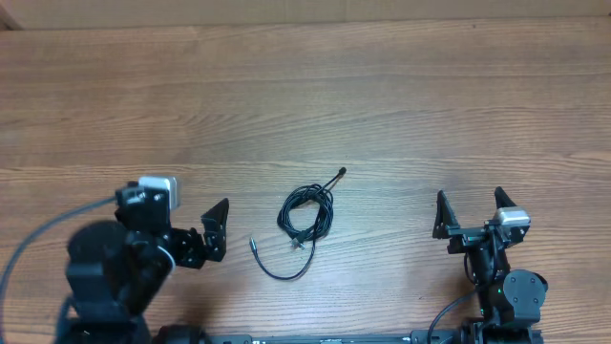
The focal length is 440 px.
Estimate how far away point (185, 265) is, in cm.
56.9
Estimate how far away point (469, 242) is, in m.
0.677
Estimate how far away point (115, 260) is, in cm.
43.2
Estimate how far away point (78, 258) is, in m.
0.418
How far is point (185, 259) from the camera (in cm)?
56.2
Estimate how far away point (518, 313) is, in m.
0.574
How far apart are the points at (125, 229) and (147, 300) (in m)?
0.099
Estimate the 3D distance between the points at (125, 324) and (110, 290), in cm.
5.4
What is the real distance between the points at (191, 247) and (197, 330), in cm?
22.3
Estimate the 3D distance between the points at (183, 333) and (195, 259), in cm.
20.6
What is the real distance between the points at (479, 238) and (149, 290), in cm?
48.6
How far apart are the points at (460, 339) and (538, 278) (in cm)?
18.0
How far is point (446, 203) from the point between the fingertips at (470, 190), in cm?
6.1
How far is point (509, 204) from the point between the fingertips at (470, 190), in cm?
6.5
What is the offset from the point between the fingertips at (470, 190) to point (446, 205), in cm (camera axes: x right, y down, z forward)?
-5.1, 2.4, -3.3
